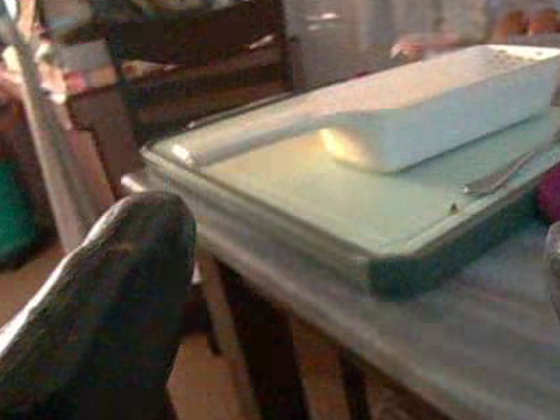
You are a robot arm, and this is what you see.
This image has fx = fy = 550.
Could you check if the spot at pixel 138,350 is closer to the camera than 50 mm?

no

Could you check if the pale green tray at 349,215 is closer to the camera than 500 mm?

yes

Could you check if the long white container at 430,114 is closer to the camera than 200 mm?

no

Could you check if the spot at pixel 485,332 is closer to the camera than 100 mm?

no

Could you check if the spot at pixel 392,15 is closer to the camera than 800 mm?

no

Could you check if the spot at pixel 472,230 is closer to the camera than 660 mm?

yes

